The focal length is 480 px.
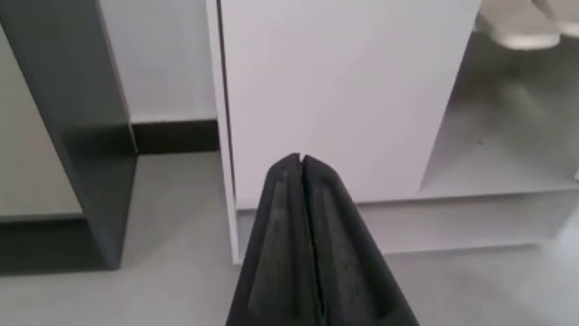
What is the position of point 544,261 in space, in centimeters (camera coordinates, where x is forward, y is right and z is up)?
(73.2, 37.7, -14.7)

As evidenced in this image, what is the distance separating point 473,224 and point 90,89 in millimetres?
580

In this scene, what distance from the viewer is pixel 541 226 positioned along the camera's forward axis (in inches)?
29.51

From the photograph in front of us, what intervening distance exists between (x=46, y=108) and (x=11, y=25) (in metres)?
0.089

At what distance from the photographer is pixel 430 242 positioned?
2.384ft

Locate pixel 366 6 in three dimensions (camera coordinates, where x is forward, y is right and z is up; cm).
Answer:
(43.6, 6.5, 13.6)

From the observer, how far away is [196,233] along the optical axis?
2.433ft

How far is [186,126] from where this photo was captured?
2.746ft

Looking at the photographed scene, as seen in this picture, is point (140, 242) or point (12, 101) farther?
point (140, 242)

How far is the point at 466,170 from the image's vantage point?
2.147ft

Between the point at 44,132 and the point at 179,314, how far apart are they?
0.304 m

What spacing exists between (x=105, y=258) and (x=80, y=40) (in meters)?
0.289

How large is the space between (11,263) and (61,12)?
364 mm

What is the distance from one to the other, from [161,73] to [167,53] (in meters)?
0.037

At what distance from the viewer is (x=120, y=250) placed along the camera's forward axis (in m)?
0.695

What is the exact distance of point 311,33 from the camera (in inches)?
17.61

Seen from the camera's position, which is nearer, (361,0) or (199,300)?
(361,0)

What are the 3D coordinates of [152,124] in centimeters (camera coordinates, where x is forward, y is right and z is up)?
(82.6, -23.8, 6.5)

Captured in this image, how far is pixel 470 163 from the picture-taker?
662 mm

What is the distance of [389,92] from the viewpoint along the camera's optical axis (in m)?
0.503

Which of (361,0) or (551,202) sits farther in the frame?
(551,202)
